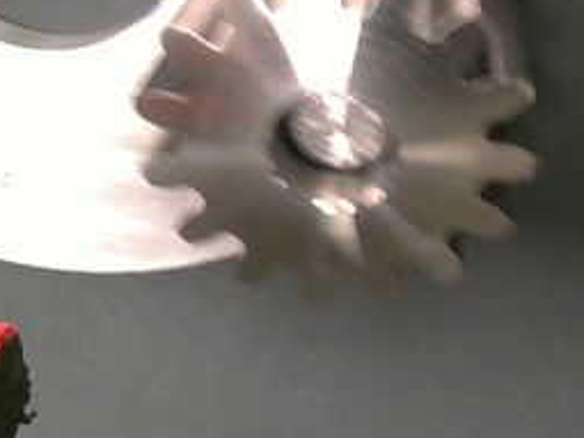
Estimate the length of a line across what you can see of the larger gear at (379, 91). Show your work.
True size ≈ 4.7 cm
Edges: (146, 115), (526, 76)
Size in pixels = √((526 − 146)² + (115 − 76)²) = 382 px
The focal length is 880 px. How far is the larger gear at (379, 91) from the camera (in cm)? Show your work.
Depth = focal length × true size ÷ size in pixels = 880 × 4.7 ÷ 382 = 10.8 cm
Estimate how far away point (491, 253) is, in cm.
16.2
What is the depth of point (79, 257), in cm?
15.7
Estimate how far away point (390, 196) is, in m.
0.115
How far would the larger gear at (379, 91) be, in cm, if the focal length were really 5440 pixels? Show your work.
Depth = focal length × true size ÷ size in pixels = 5440 × 4.7 ÷ 382 = 66.9 cm
